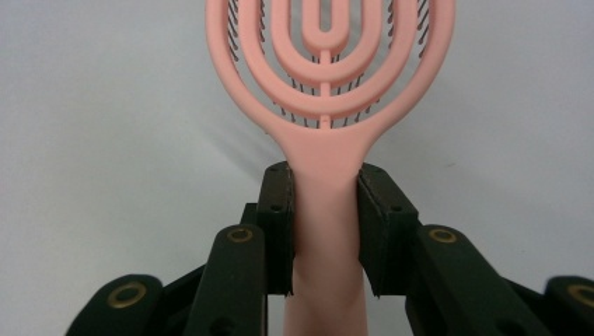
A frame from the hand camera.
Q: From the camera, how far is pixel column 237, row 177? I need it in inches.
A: 6.4 in or so.
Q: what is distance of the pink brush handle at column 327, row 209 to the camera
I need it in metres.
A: Estimated at 0.080 m.
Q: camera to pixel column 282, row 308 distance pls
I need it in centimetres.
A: Around 14.2 cm.
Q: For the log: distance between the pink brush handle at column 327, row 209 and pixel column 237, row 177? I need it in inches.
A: Approximately 3.6 in.
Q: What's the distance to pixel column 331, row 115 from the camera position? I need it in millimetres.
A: Estimated at 79 mm.
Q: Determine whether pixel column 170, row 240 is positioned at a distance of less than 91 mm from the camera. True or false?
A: False.
